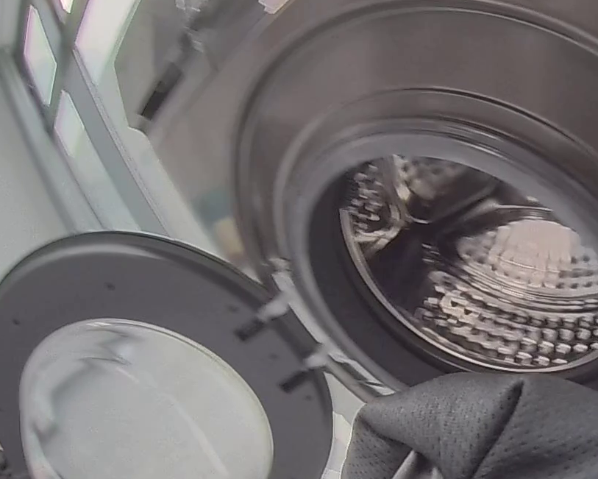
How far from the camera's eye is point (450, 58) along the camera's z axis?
6.89 inches

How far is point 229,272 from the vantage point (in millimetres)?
422

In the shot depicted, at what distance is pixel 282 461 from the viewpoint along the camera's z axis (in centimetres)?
44.9

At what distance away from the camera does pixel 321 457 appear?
450 mm

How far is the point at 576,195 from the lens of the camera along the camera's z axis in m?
0.16

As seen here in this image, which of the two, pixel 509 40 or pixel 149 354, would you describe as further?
pixel 149 354

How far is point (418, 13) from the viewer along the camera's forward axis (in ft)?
0.56

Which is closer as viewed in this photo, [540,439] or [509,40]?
[540,439]

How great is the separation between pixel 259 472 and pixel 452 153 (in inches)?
17.22

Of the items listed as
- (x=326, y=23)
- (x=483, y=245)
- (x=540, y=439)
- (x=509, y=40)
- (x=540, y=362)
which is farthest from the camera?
(x=483, y=245)

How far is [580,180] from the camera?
0.16 meters

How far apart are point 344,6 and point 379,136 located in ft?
0.26

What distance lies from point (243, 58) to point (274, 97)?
36 mm

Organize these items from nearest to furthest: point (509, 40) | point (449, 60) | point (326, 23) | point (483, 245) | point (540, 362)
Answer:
point (509, 40) → point (449, 60) → point (326, 23) → point (540, 362) → point (483, 245)

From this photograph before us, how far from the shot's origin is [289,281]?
424 millimetres

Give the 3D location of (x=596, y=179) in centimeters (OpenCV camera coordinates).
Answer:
(14.6, -3.2, 15.0)

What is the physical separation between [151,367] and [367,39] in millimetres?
369

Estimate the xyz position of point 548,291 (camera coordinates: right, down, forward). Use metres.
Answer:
(0.369, 0.082, 0.489)

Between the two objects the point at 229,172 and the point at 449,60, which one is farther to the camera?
the point at 229,172

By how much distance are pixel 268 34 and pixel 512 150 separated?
17.4 centimetres

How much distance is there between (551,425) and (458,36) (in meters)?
0.18

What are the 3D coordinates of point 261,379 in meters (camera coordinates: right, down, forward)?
(-0.047, 0.152, 0.426)

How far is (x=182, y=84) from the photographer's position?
1.132 feet
